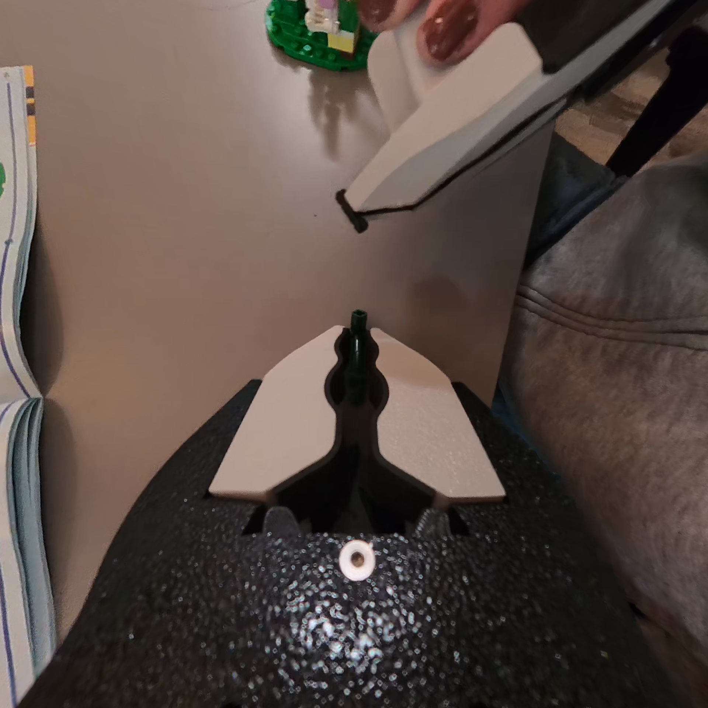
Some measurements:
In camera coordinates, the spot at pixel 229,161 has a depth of 0.167 m.
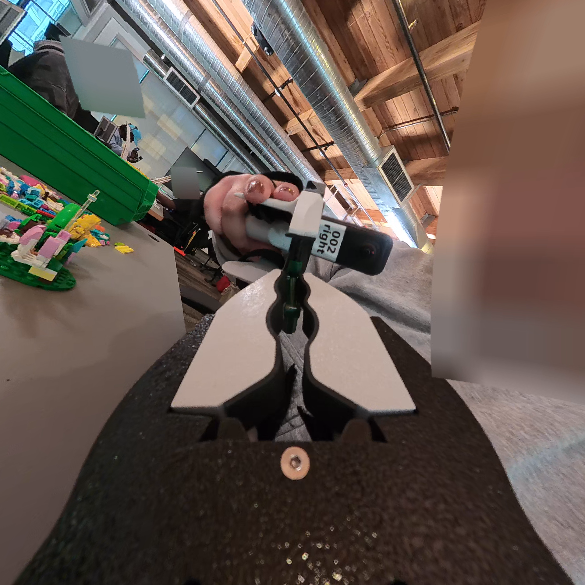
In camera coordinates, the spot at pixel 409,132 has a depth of 3.285 m.
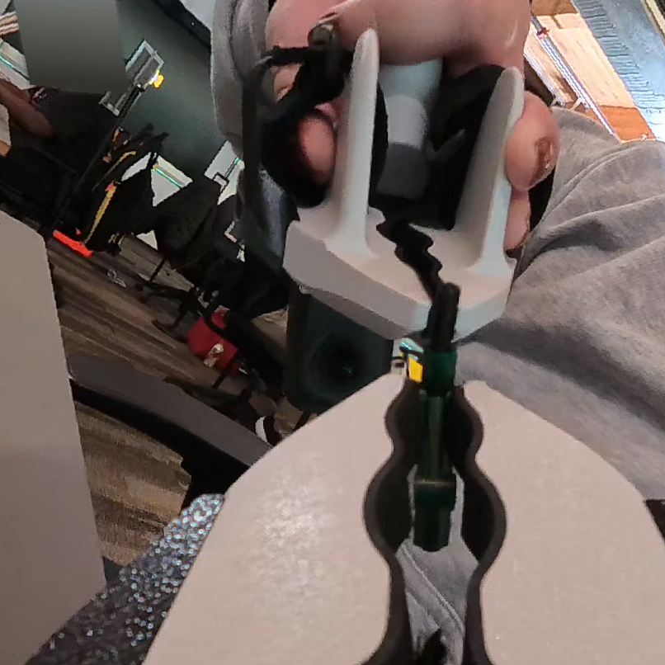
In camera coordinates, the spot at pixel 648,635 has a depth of 0.065 m.
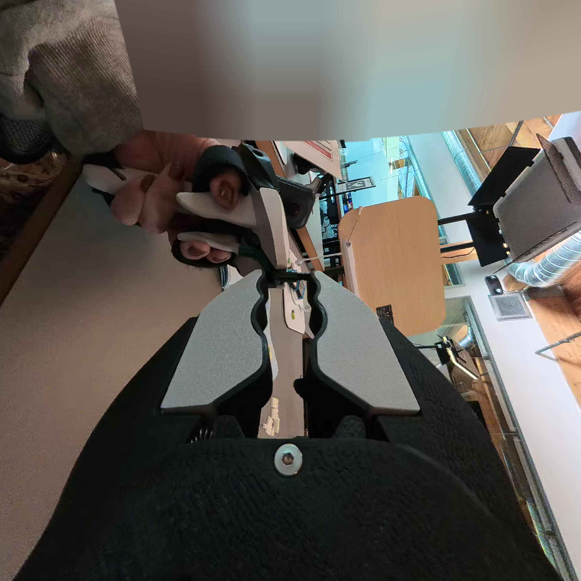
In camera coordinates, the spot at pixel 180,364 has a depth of 0.075 m.
